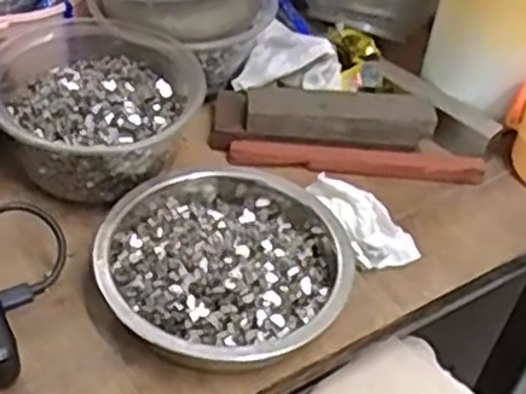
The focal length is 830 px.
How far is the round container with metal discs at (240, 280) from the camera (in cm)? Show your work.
Endpoints: (91, 269), (356, 269)
True size ~ 13.4 cm
Size in pixels = 356 - 91 = 265 px
Depth = focal length * true size / size in pixels = 830 * 13.4 / 265 = 42.0 cm
